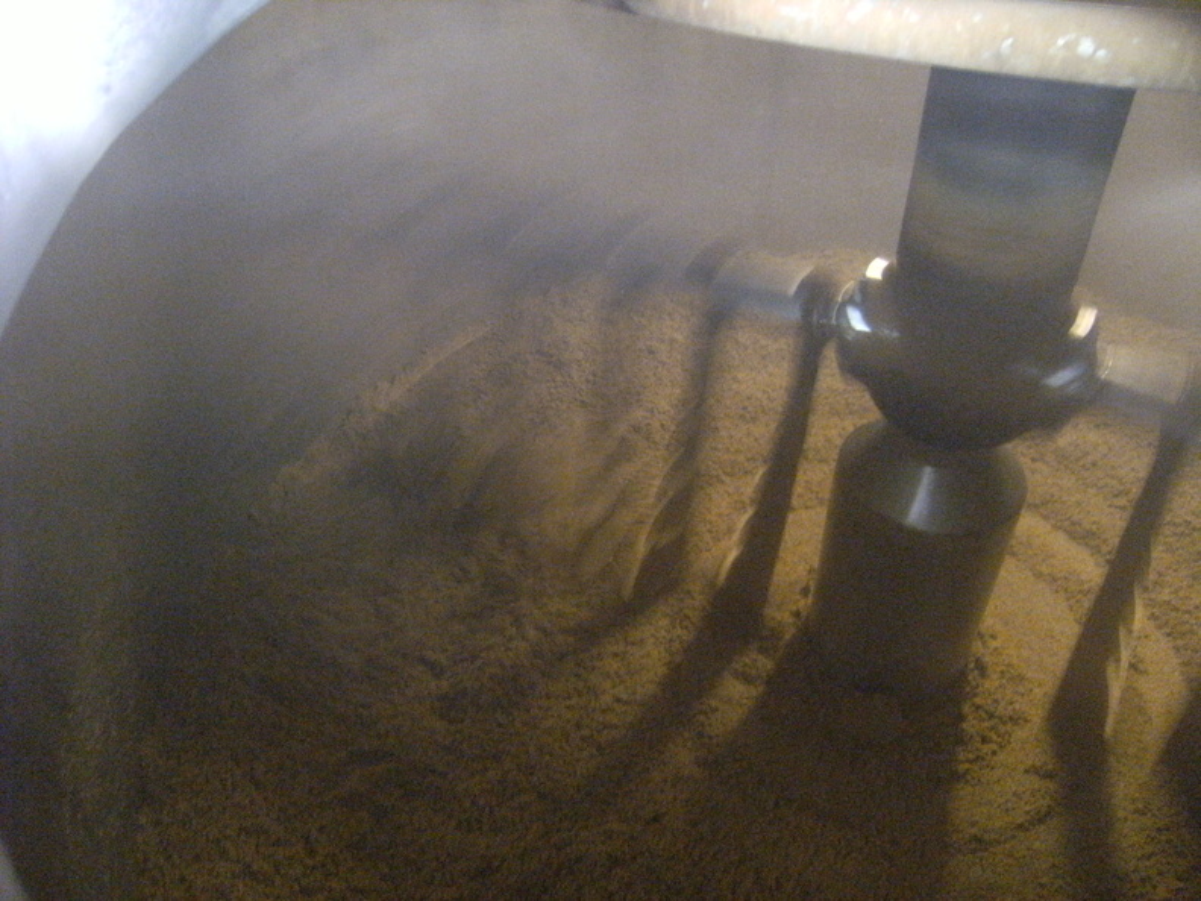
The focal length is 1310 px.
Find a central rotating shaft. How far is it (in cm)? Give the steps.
Location: (960, 369)
Edges: (874, 687), (1037, 82)
Size in pixels = sqrt((1037 - 874)^2 + (687 - 82)^2) = 627 px
Physical size ≈ 37.9 cm
Distance = focal length * physical size / size in pixels = 1310 * 37.9 / 627 = 79.2 cm
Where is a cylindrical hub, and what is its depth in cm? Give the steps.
Location: (912, 558)
Edges: (872, 689), (942, 452)
Size in pixels = sqrt((942 - 872)^2 + (689 - 452)^2) = 247 px
Physical size ≈ 16.9 cm
Distance = focal length * physical size / size in pixels = 1310 * 16.9 / 247 = 89.6 cm
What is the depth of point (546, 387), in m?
1.217
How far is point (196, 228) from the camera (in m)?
1.083
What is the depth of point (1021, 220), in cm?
73.7
